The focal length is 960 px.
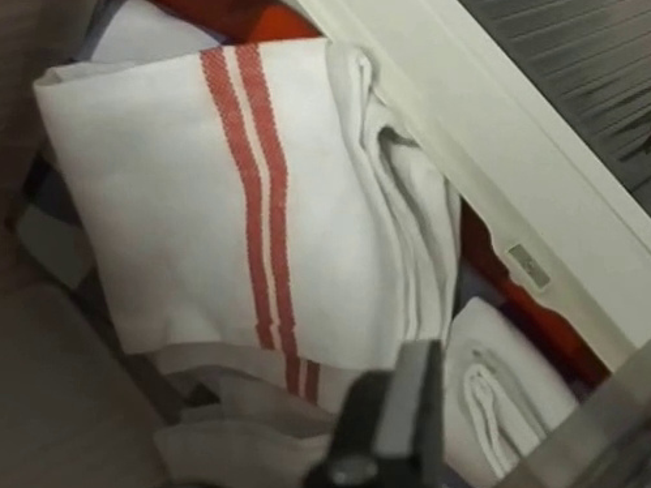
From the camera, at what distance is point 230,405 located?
513 mm

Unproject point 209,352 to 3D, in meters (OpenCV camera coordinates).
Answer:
(-0.054, 0.053, 0.481)

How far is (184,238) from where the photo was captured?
1.460ft

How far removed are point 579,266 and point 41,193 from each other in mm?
306

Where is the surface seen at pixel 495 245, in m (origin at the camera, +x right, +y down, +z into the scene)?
(0.063, 0.001, 0.351)

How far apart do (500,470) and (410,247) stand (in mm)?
95

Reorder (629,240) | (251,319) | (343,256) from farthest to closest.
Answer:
1. (251,319)
2. (343,256)
3. (629,240)

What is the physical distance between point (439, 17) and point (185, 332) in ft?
0.623

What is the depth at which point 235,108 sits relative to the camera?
40.7 cm

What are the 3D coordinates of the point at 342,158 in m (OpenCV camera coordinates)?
(0.008, -0.034, 0.390)

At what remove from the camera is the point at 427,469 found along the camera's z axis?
126 millimetres

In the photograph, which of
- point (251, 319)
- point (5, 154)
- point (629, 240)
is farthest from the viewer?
point (5, 154)

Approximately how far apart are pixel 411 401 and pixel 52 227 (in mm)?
441

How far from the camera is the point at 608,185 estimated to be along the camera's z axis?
37.8 cm

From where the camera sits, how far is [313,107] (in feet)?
1.286

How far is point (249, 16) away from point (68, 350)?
23.4 cm

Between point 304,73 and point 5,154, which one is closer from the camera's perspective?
point 304,73

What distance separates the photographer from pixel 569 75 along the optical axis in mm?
420

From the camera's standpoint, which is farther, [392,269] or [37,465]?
[37,465]

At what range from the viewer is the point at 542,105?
0.394 meters

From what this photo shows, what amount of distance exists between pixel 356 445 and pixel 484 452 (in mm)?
247

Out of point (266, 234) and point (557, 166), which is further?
point (266, 234)

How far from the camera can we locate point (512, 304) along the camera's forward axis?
37.6cm
